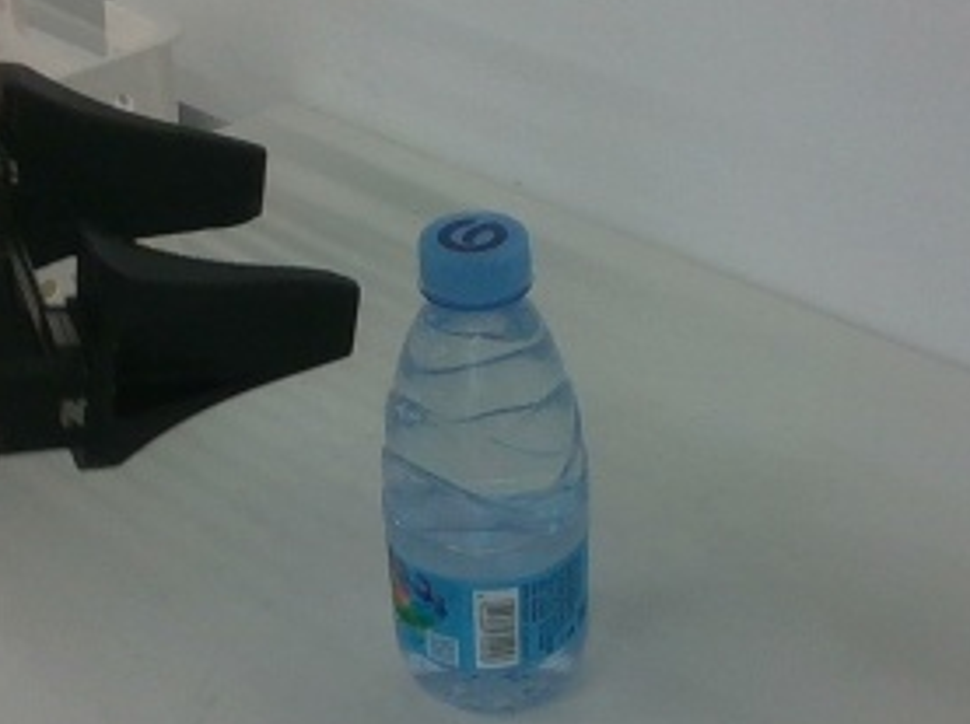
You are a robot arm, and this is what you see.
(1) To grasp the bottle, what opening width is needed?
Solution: 6 centimetres
